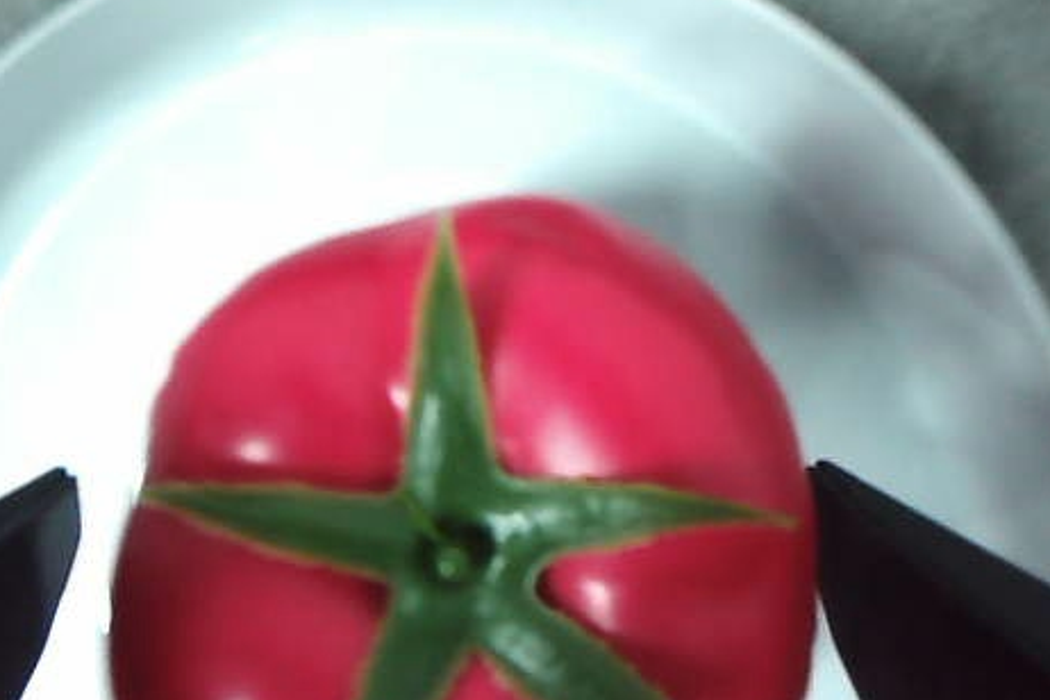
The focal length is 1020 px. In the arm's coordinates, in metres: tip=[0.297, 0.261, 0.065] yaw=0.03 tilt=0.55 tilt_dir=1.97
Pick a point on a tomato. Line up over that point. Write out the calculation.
Tomato: pixel (471, 537)
Where the gripper would land: (449, 497)
Gap right in the picture ~ 0.009 m
Gap up in the picture ~ 0.000 m
Picture right, in the arm's axes = (cos(yaw), sin(yaw)) = (cos(0.03), sin(0.03)) = (1.000, 0.030)
Picture up, in the arm's axes = (-sin(yaw), cos(yaw)) = (-0.030, 1.000)
Move = gap right * picture right + gap up * picture up = 0.009 * (1.000, 0.030) + 0.000 * (-0.030, 1.000) = (0.009, 0.000) m
Target = tip + move = (0.297, 0.261) + (0.009, 0.000) = (0.306, 0.261) m
Distance to move = sqrt(0.009**2 + 0.000**2) = 0.009 m
Already lined up (within 0.02 m)? 0.009 < 0.02, so yes
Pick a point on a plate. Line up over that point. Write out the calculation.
Plate: pixel (289, 82)
Where the gripper would land: (449, 497)
Gap right in the picture ~ -0.031 m
Gap up in the picture ~ 0.060 m
Picture right, in the arm's axes = (cos(yaw), sin(yaw)) = (cos(0.03), sin(0.03)) = (1.000, 0.030)
Picture up, in the arm's axes = (-sin(yaw), cos(yaw)) = (-0.030, 1.000)
Move = gap right * picture right + gap up * picture up = -0.031 * (1.000, 0.030) + 0.060 * (-0.030, 1.000) = (-0.033, 0.059) m
Target = tip + move = (0.297, 0.261) + (-0.033, 0.059) = (0.264, 0.320) m
Distance to move = sqrt((-0.033)**2 + 0.059**2) = 0.068 m
Already lined up (within 0.02 m)? 0.068 >= 0.02, so no
